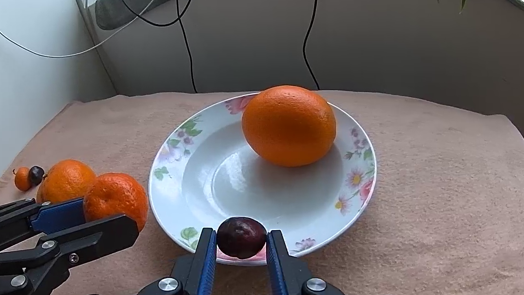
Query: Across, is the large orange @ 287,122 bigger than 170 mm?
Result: No.
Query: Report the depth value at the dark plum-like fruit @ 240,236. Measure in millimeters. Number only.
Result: 115
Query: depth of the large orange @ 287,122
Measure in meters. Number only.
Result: 0.17
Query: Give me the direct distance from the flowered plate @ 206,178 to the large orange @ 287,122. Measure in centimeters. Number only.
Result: 9
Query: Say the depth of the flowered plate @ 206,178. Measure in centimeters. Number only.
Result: 22
